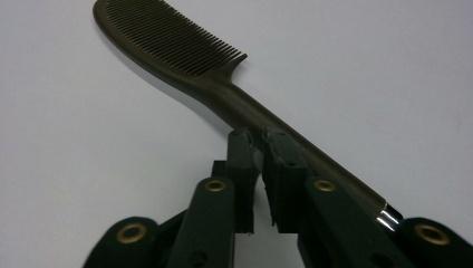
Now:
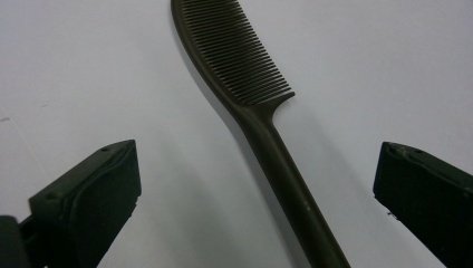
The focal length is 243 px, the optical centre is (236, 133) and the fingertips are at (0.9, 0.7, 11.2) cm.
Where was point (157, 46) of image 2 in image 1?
[89, 55]
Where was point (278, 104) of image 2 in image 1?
[233, 68]
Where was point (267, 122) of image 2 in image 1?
[224, 82]
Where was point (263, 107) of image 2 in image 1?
[216, 72]
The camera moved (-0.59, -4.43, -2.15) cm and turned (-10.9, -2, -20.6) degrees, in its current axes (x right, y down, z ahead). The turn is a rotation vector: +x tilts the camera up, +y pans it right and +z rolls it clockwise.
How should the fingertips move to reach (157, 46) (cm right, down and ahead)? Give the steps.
Same point in image 1: (89, 55)
Lens distortion: small
Without the rotation = (89, 55) rotated by (10.9, 2, 20.6) degrees = (134, -48)
Disparity in y = -48 − 46 = -94 px
Pixels from centre = -48 − 133 = -181 px
Depth = (focal length × move down − pixels from centre × move ahead) ÷ disparity = (243 × (-4.43) − (-181) × (-2.15)) ÷ (-94) = (-1076.49 − 389.15) ÷ (-94) = -1465.64 ÷ (-94) = 15.6 cm
Right of the camera = (x − centre x) × depth ÷ focal length = (157 − 236) × 15.6 ÷ 243 = -5.1 cm
Down from the camera = (y − centre y) × depth ÷ focal length = (46 − 133) × 15.6 ÷ 243 = -5.6 cm
From the fingertips = (right, down, depth) − fingertips = (-5.1, -5.6, 15.6) − (0.9, 0.7, 11.2) = (-6.0, -6.3, 4.4) cm
Is that point where the fingertips would close? no
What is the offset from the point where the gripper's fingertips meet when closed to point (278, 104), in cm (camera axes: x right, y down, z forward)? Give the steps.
Same point in image 1: (233, 68)
Lens distortion: small
Without the rotation = (233, 68) rotated by (10.9, 2, 20.6) degrees = (275, 21)
Disparity in y = 21 − 104 = -83 px
Pixels from centre = 21 − 133 = -112 px
Depth = (focal length × move down − pixels from centre × move ahead) ÷ disparity = (243 × (-4.43) − (-112) × (-2.15)) ÷ (-83) = (-1076.49 − 240.8) ÷ (-83) = -1317.29 ÷ (-83) = 15.9 cm
Right of the camera = (x − centre x) × depth ÷ focal length = (278 − 236) × 15.9 ÷ 243 = 2.7 cm
Down from the camera = (y − centre y) × depth ÷ focal length = (104 − 133) × 15.9 ÷ 243 = -1.9 cm
From the fingertips = (right, down, depth) − fingertips = (2.7, -1.9, 15.9) − (0.9, 0.7, 11.2) = (1.8, -2.6, 4.7) cm
Is that point where the fingertips would close? no
